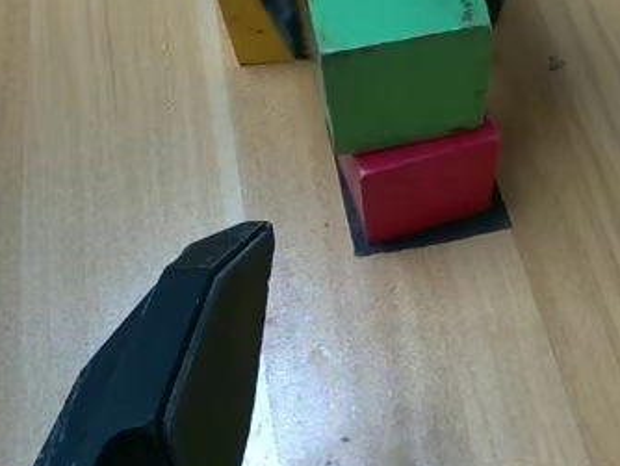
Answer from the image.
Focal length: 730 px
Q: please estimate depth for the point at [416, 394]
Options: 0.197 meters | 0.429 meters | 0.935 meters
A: 0.197 meters
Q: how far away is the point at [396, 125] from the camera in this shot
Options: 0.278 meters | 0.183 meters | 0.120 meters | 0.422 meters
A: 0.183 meters
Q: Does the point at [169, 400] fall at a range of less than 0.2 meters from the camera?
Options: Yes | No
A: Yes
